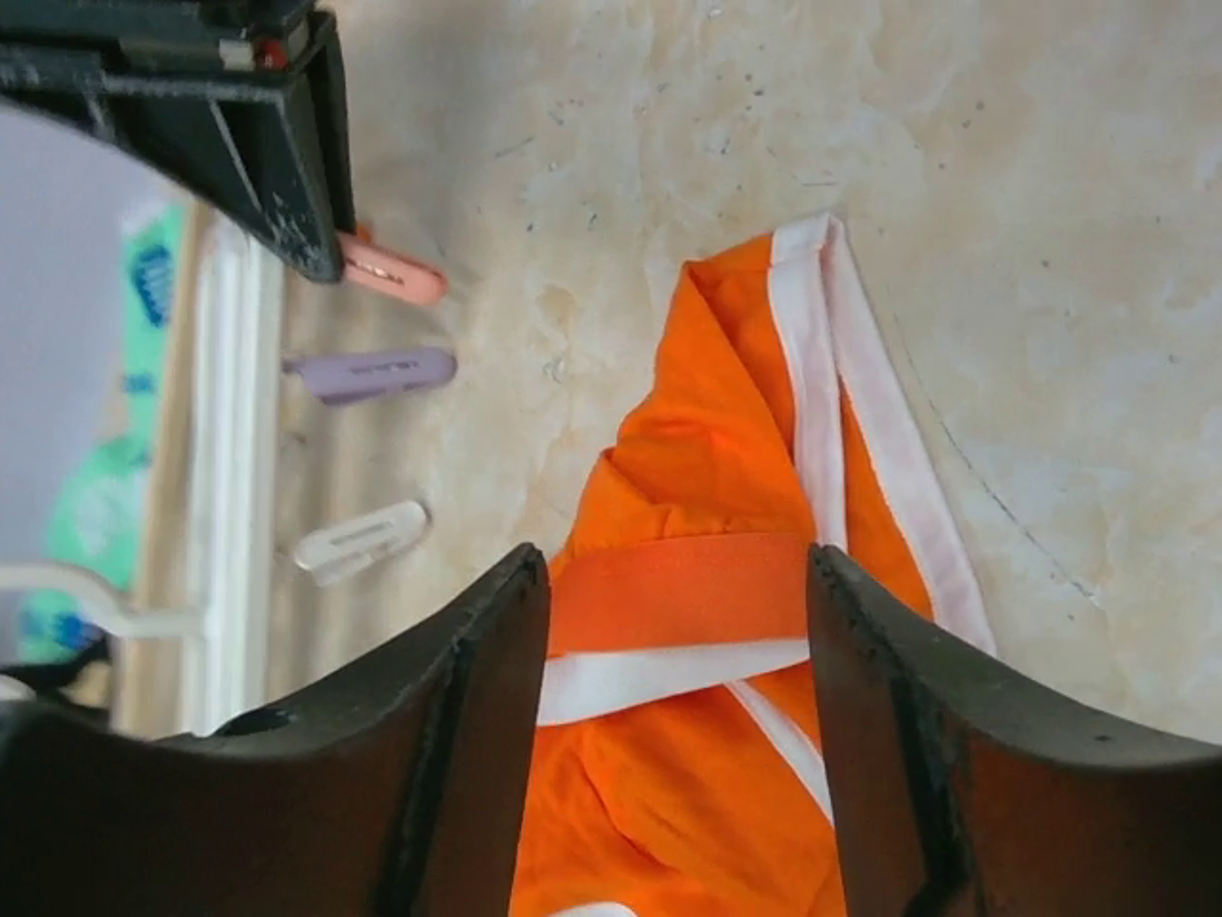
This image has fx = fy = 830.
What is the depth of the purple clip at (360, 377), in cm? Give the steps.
Actual span ≈ 6.0 cm
Edges: (304, 383), (454, 368)
Apparent span = √((454 - 304)² + (383 - 368)²) = 151 px
Depth = focal length × actual span / apparent span = 830 × 6.0 / 151 = 33.0 cm
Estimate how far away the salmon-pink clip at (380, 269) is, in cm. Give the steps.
Actual span ≈ 4.0 cm
Edges: (344, 254), (442, 296)
Apparent span = √((442 - 344)² + (296 - 254)²) = 107 px
Depth = focal length × actual span / apparent span = 830 × 4.0 / 107 = 31.0 cm
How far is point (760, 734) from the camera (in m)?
0.236
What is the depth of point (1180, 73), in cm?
19.9
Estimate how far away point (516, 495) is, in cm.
32.7
